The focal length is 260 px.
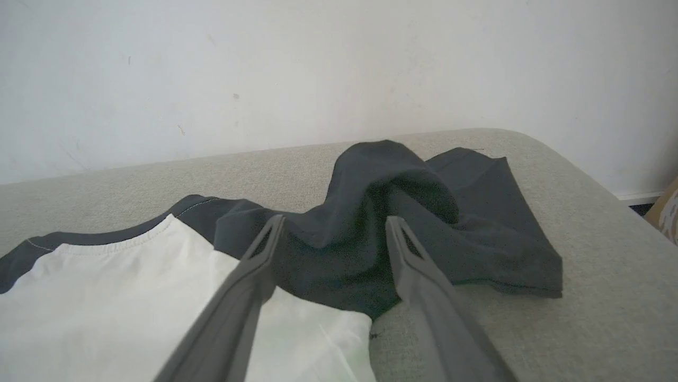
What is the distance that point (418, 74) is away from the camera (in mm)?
420

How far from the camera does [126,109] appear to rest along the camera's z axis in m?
0.450

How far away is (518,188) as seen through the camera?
228 millimetres

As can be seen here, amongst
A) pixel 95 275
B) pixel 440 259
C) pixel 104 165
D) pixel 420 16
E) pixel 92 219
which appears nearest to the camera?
pixel 440 259

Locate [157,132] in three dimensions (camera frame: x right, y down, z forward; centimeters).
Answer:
(-33.8, -10.8, 48.2)

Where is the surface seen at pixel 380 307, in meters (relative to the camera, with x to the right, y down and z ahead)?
(0.025, 0.069, 0.153)

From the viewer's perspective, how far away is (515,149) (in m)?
0.316

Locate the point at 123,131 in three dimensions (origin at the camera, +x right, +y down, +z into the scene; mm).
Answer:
(-402, -112, 478)

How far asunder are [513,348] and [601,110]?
0.555m

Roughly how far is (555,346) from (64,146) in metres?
0.772

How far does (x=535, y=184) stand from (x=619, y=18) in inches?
14.26

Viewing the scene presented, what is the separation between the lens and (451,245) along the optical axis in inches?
5.34

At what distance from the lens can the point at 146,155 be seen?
0.512 m

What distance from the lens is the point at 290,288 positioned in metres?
0.160

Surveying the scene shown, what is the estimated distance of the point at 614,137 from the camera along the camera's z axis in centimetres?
48.9

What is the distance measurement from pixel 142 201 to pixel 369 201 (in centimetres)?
25.8

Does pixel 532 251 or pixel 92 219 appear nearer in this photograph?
pixel 532 251

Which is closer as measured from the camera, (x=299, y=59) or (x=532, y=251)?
(x=532, y=251)

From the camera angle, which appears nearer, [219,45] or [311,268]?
[311,268]

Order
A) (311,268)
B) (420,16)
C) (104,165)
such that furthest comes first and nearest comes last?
(104,165) → (420,16) → (311,268)

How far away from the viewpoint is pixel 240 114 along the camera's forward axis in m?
0.460

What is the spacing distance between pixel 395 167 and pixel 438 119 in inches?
14.61

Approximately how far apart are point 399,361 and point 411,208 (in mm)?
81
